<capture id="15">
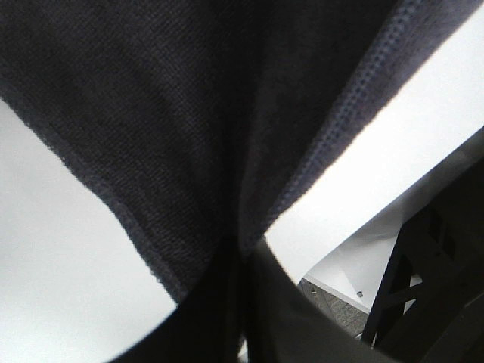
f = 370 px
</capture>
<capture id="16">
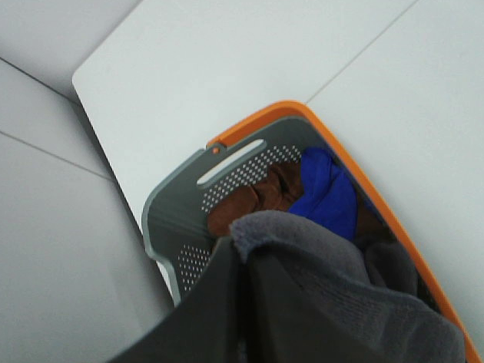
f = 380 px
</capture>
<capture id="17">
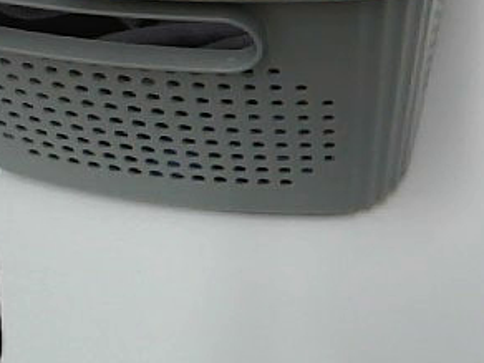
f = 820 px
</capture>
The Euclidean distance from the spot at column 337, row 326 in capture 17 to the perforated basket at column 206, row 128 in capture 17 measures 0.11 m.
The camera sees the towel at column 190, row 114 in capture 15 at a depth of 0.13 m.
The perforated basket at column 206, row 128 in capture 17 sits 0.35 m from the camera.
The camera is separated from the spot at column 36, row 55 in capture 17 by 0.32 m.
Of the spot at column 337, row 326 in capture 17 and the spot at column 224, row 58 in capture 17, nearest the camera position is the spot at column 224, row 58 in capture 17.
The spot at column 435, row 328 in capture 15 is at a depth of 0.34 m.
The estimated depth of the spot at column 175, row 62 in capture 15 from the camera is 0.13 m.
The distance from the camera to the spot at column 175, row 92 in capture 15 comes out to 0.13 m.
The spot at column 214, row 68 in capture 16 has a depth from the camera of 0.80 m.
